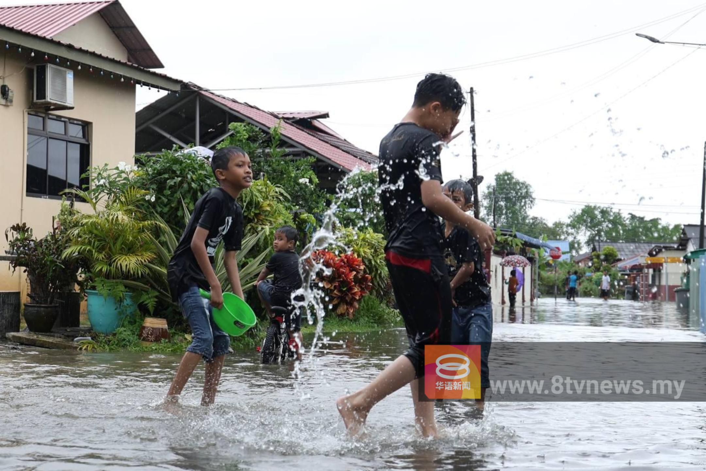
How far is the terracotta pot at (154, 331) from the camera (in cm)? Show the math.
Endpoints: (140, 330), (168, 330)
Physical size ~ 32.9 cm
Size in the image = 168 - 140 = 28 px
Focal length ~ 800 px
Distance = focal length * physical size / size in the image = 800 * 32.9 / 28 = 940.0 cm
